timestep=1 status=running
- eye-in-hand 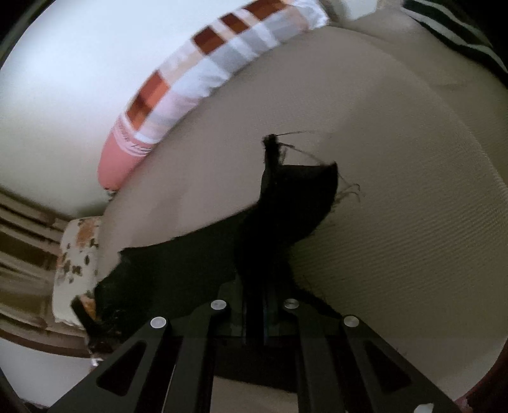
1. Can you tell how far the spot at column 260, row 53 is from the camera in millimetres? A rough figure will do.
323 millimetres
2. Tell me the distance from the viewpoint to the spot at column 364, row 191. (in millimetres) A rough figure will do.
155 millimetres
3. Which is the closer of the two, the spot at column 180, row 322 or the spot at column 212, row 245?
the spot at column 180, row 322
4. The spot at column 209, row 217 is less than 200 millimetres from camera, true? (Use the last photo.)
no
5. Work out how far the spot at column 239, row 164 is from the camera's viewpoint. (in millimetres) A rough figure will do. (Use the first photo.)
254 millimetres
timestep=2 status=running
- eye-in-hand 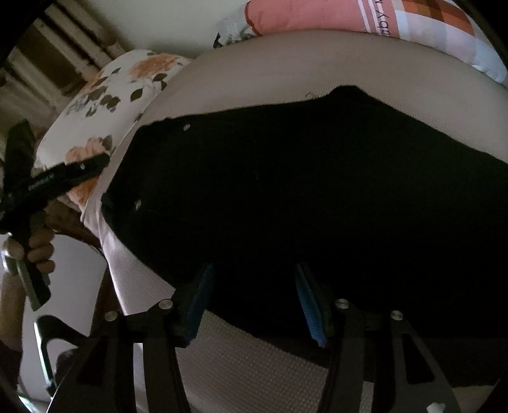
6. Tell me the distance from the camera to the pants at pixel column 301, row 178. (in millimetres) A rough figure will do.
148 millimetres
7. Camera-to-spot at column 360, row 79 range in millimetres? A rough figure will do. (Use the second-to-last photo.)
178 millimetres
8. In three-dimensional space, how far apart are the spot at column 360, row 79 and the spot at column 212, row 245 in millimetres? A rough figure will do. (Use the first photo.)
288 millimetres
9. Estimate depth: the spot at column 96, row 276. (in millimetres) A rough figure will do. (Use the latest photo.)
816 millimetres
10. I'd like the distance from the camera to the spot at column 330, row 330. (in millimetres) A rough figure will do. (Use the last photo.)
65 millimetres
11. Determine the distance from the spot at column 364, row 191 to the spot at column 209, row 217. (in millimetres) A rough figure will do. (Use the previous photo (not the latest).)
190 millimetres
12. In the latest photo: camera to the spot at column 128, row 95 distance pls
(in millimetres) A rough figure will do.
410 millimetres
